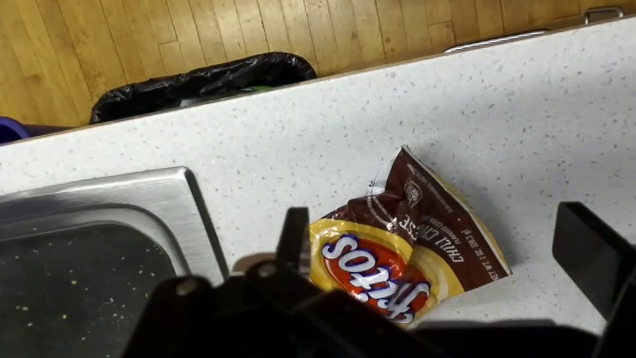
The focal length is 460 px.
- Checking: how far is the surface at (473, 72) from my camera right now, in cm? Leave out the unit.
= 30.8
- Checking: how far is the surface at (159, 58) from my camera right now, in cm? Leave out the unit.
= 125.6
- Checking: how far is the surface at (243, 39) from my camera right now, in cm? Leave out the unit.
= 119.9
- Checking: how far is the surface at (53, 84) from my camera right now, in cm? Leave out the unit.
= 132.9
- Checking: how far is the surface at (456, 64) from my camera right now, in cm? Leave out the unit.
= 30.8
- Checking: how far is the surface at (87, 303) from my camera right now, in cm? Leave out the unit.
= 58.9
